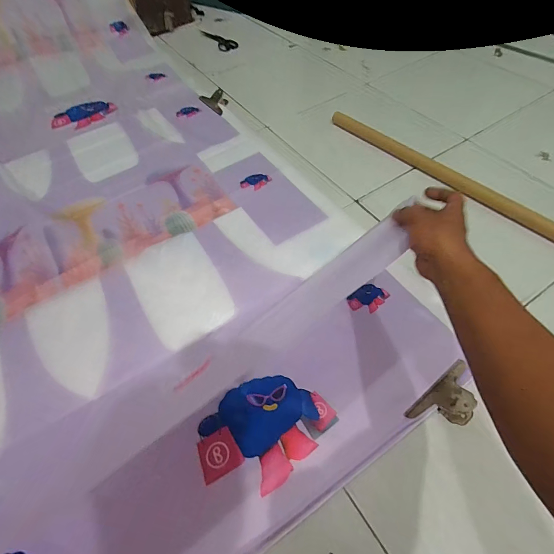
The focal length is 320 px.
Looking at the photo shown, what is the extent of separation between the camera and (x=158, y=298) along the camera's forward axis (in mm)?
643

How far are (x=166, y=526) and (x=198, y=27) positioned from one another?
165.9cm

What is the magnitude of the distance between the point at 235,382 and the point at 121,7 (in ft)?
5.012

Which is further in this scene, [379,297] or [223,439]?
[379,297]

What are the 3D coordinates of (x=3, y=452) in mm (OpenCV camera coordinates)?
(-420, 268, 495)

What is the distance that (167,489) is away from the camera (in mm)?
482

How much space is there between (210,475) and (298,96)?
1.056 metres

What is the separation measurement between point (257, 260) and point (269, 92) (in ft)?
2.258

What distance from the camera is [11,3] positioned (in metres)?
1.179

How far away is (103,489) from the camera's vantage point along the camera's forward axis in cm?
48.3

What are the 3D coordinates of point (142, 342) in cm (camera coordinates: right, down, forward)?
(-25.1, 12.2, 60.2)

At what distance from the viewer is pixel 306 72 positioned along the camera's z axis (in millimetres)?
1117

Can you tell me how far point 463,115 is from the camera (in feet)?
2.974

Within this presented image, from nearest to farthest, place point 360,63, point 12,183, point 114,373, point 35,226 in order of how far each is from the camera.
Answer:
point 114,373, point 35,226, point 12,183, point 360,63

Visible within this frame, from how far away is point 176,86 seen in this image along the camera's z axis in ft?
3.549

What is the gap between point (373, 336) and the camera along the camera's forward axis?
58.5 cm

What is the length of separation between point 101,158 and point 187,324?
610mm

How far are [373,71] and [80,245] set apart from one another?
1031 millimetres

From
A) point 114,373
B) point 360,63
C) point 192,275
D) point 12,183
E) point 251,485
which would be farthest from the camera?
point 360,63

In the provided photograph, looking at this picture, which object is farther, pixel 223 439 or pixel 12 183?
pixel 12 183

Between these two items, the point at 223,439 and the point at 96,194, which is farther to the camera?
the point at 96,194

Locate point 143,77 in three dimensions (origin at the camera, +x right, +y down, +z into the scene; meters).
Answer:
(-0.472, -0.704, 1.143)

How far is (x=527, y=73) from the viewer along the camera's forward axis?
3.346 ft
